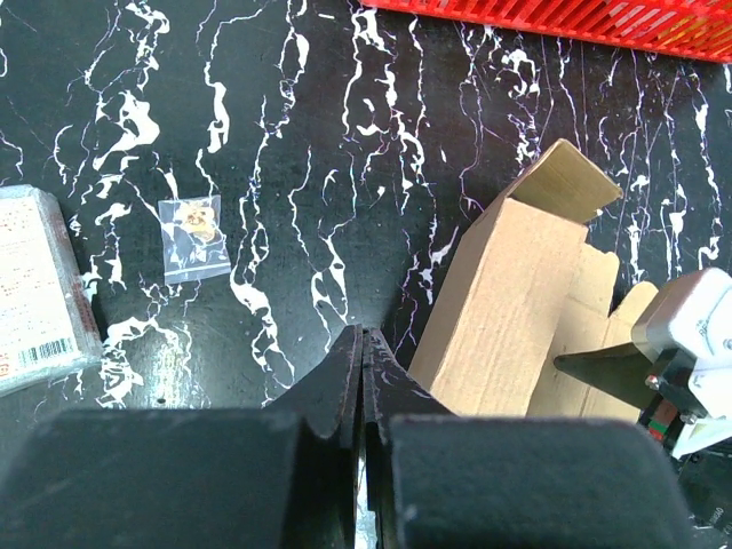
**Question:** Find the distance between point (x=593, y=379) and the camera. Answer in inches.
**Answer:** 12.4

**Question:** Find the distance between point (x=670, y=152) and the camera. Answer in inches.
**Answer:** 15.6

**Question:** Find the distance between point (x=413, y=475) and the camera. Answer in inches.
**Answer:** 1.2

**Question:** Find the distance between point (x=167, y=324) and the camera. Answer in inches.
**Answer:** 11.3

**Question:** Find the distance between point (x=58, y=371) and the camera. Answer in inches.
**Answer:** 9.8

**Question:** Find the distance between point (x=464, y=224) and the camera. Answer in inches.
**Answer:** 13.5

